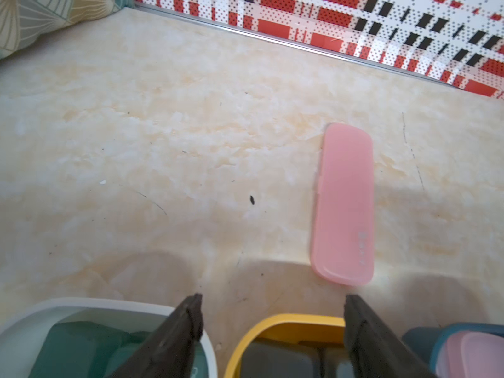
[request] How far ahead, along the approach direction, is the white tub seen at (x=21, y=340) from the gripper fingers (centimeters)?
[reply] Projected onto the approach axis, the distance from the fingertips to the white tub seen at (x=21, y=340) comes to 2.7 cm.
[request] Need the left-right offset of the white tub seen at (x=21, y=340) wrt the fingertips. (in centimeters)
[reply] To line the gripper up with the white tub seen at (x=21, y=340), it needs to move 17.9 cm left.
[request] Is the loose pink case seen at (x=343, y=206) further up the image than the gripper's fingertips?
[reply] Yes.
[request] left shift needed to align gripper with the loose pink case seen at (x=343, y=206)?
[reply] no
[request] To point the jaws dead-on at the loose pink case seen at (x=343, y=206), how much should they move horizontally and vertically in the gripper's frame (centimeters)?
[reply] To line the gripper up with the loose pink case seen at (x=343, y=206) in its own frame, it should move 9.5 cm right and 5.8 cm down.
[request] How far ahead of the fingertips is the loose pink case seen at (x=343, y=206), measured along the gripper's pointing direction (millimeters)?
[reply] The approach depth from the fingertips to the loose pink case seen at (x=343, y=206) is about 175 mm.
